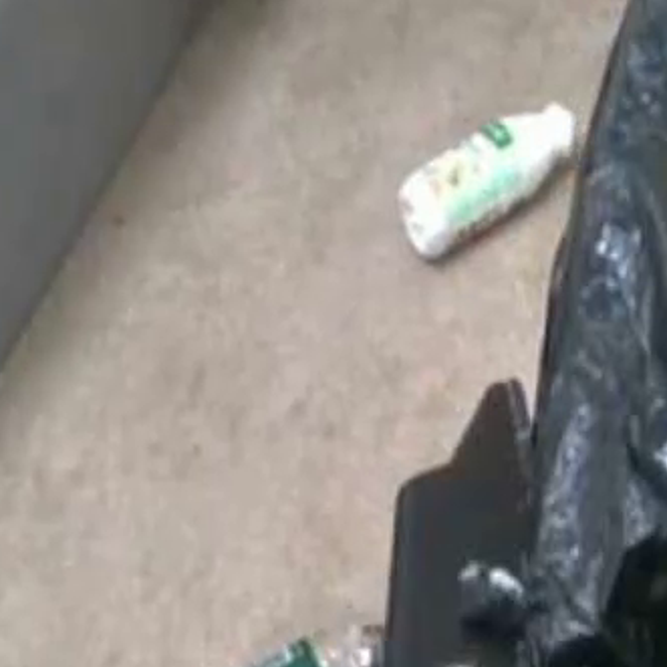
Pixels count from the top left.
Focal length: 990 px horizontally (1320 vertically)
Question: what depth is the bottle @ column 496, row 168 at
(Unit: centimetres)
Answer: About 70.8 centimetres.

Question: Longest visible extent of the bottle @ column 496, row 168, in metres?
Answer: Around 0.141 metres long.

